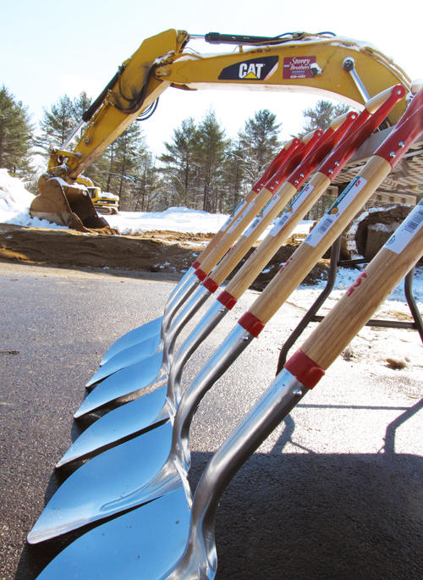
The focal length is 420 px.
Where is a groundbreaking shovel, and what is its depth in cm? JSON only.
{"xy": [173, 470], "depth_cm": 67.7}
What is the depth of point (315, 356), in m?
0.512
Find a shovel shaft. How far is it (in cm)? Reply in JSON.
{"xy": [318, 244], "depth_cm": 60.6}
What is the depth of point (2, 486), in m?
0.700
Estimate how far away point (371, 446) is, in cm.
85.3
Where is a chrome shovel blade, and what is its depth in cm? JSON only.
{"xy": [128, 544], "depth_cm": 57.6}
